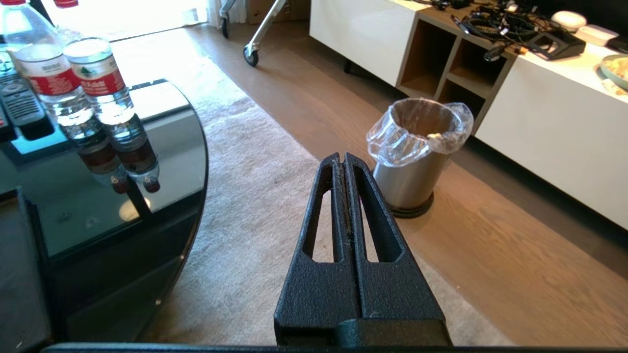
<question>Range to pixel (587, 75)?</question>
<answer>about 84.4 cm</answer>
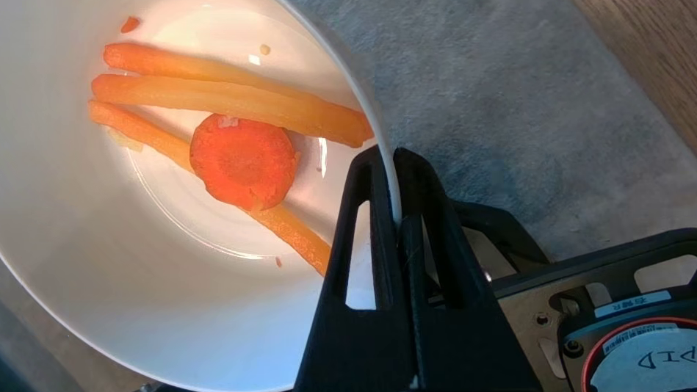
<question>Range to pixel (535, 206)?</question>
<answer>about 80.0 cm</answer>
